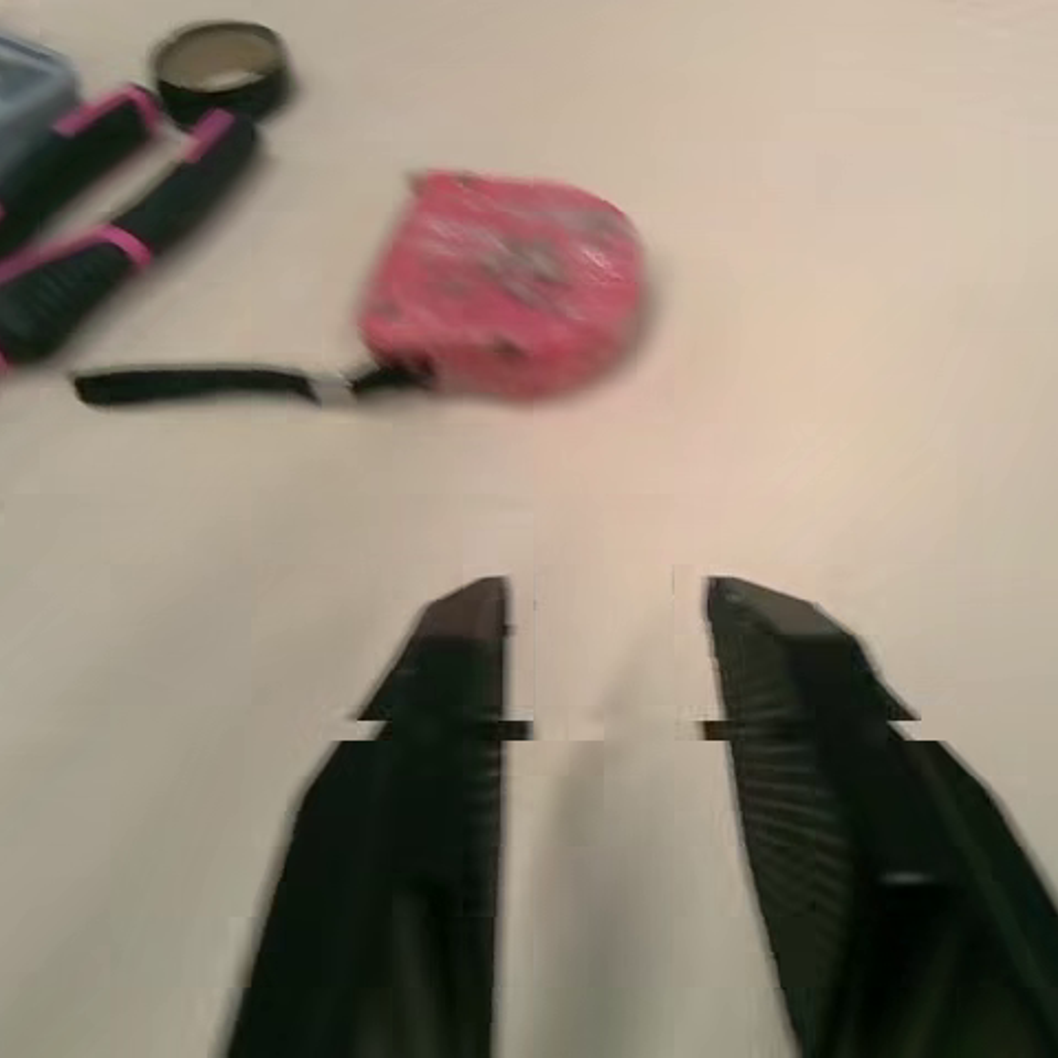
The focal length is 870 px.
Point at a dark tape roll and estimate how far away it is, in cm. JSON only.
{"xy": [212, 65], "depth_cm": 26.4}
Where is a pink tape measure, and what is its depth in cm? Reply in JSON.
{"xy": [505, 292], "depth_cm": 18.4}
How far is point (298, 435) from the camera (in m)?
0.183
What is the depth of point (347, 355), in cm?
19.8
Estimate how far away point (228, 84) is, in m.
0.264
